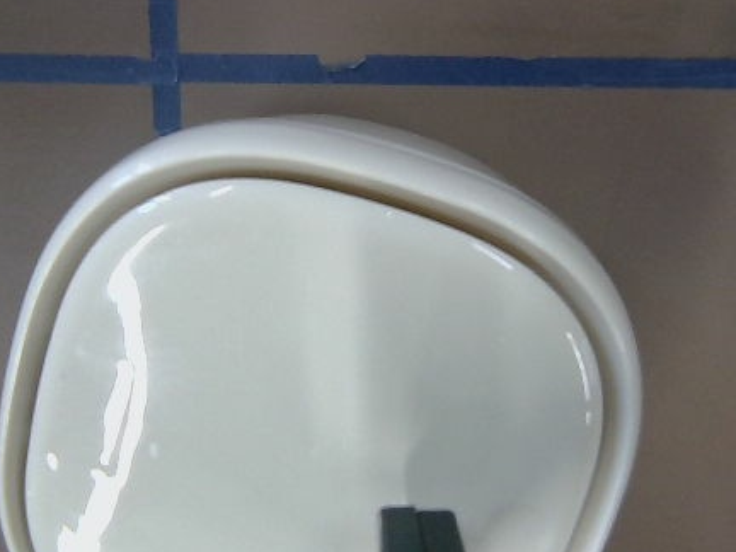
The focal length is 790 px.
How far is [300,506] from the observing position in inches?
6.48

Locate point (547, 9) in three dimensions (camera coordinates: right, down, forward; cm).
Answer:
(6.0, -8.9, 26.1)

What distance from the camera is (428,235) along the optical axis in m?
0.145

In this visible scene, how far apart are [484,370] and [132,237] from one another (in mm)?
72

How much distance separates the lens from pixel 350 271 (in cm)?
14.8

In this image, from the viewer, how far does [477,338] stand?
0.151m

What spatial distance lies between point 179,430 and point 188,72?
154 millimetres

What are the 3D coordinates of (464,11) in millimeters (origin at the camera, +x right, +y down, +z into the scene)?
(32, -89, 263)

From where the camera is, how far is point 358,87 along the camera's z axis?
0.889ft

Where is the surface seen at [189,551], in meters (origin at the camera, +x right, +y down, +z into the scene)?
(-0.038, 0.059, 0.168)

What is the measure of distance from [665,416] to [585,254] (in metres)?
0.170

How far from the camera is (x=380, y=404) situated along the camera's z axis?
156 mm

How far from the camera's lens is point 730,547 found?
0.309 meters

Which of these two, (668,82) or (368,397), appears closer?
(368,397)

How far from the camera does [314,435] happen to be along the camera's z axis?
0.523 feet

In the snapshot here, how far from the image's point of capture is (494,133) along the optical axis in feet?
0.894

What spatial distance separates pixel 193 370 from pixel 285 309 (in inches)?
0.90

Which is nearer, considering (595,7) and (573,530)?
(573,530)

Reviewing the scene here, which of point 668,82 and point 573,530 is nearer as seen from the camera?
point 573,530

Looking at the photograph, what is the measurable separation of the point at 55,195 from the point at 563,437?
210 millimetres

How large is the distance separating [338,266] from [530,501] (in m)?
0.063
